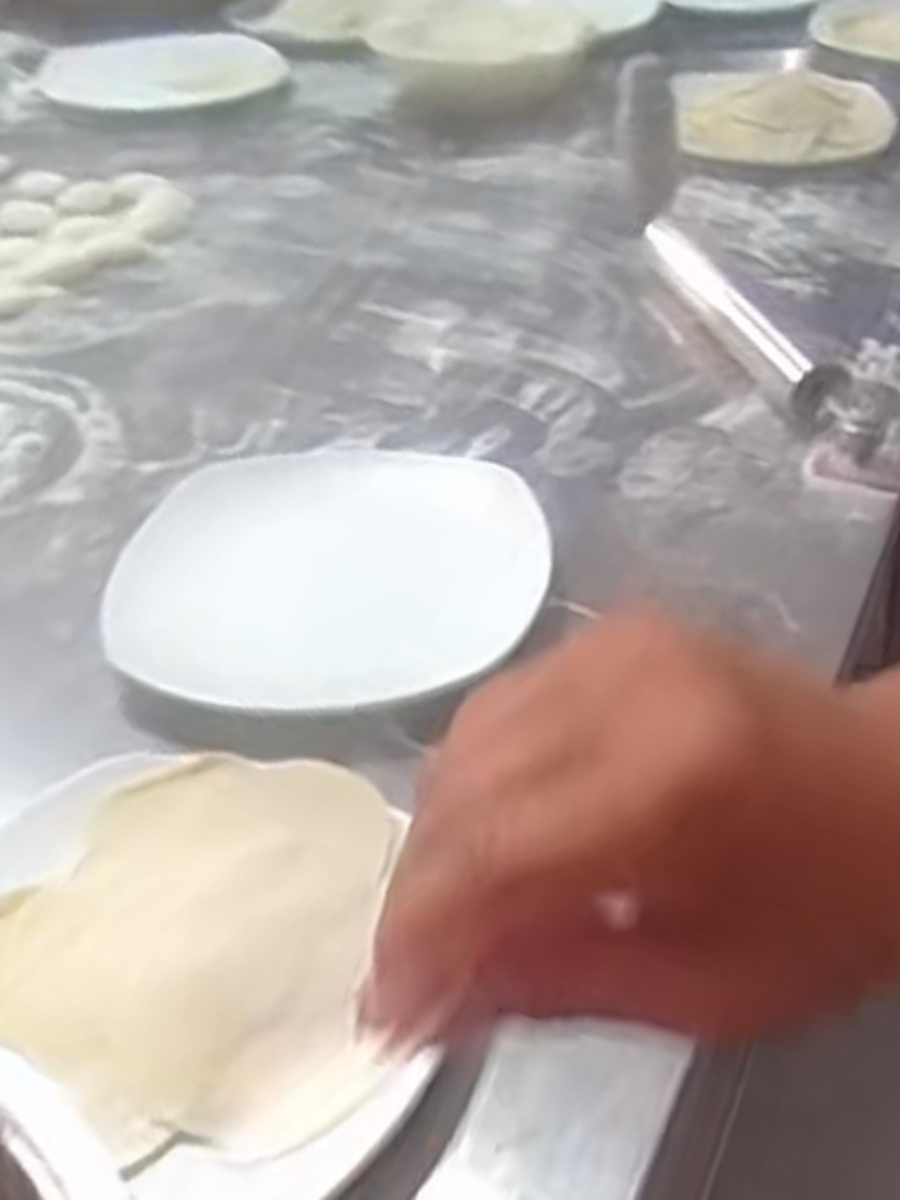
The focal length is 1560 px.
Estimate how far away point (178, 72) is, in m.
1.226
